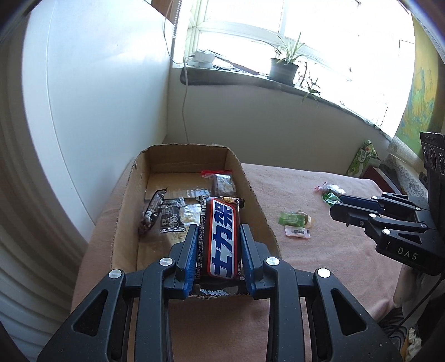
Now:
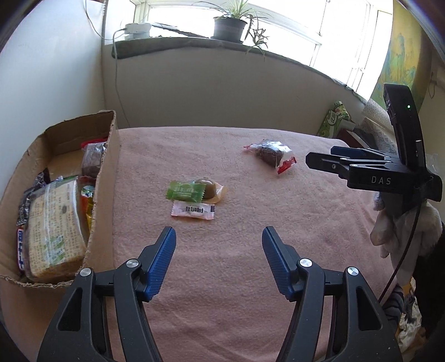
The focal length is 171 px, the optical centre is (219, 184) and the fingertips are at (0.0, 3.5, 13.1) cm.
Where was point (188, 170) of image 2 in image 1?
[286, 204]
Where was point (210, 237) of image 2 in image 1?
[309, 249]
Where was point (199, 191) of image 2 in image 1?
[301, 219]
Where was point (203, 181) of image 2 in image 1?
[300, 213]
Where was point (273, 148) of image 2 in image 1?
[335, 191]
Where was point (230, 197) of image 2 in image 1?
[314, 224]
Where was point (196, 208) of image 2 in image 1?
[300, 231]
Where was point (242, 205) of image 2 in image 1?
[322, 229]
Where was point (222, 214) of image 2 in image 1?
[312, 235]
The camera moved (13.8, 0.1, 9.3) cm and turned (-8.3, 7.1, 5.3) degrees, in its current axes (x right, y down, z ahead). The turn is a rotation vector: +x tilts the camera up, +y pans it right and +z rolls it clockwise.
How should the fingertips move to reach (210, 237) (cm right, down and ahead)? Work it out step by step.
Same point in image 1: (309, 249)
Lens distortion: too large to triangulate
Depth by eye ≈ 17.8 cm
Right of the camera ≈ -0.9 cm
Down from the camera ≈ 5.7 cm
Offset = (right, down, depth) - fingertips = (-0.9, 5.7, 17.8) - (0.0, 3.5, 13.1) = (-0.9, 2.2, 4.7) cm
Between the fingers? no
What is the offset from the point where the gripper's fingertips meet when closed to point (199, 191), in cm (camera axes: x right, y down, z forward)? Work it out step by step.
Same point in image 1: (301, 219)
Lens distortion: too large to triangulate
Depth by eye ≈ 20.0 cm
Right of the camera = (x - centre x) × depth / focal length = (199 - 219) × 20.0 / 171 = -2.3 cm
Down from the camera = (y - centre y) × depth / focal length = (191 - 184) × 20.0 / 171 = 0.8 cm
Offset = (right, down, depth) - fingertips = (-2.3, 0.8, 20.0) - (0.0, 3.5, 13.1) = (-2.3, -2.7, 6.9) cm
Between the fingers? no
